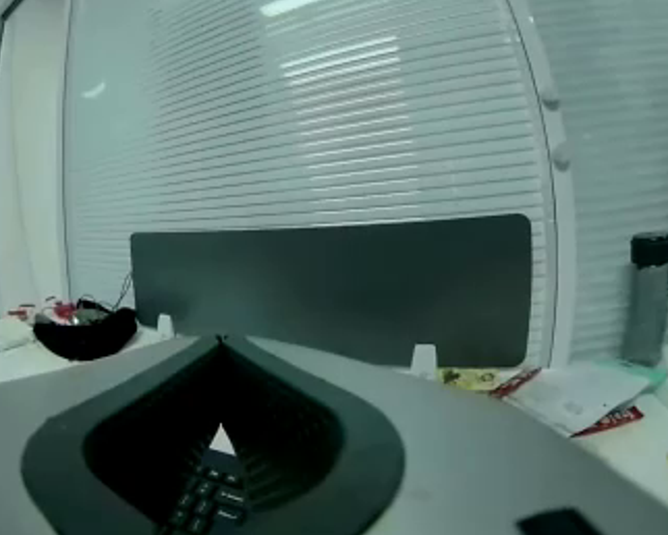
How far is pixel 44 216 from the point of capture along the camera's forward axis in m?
0.841

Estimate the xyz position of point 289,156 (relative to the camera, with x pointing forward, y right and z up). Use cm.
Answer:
(55.6, -7.6, 20.4)

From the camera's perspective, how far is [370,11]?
0.466m

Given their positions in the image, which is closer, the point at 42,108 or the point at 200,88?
the point at 200,88

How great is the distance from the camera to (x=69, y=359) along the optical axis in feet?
1.621

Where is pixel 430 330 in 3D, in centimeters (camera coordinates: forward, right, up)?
(52.5, 15.2, -10.1)

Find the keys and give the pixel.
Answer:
(187, 502)

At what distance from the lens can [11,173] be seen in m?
0.873

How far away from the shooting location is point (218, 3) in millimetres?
514

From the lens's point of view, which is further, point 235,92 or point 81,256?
point 81,256

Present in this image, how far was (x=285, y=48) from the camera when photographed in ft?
1.681

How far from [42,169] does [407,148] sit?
1250 mm

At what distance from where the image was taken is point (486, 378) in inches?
19.71

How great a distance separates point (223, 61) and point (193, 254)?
42.9cm

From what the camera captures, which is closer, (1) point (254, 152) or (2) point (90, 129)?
(1) point (254, 152)

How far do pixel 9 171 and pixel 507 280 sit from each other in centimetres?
179.2

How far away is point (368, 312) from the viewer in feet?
1.776

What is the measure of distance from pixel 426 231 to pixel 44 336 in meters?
0.792
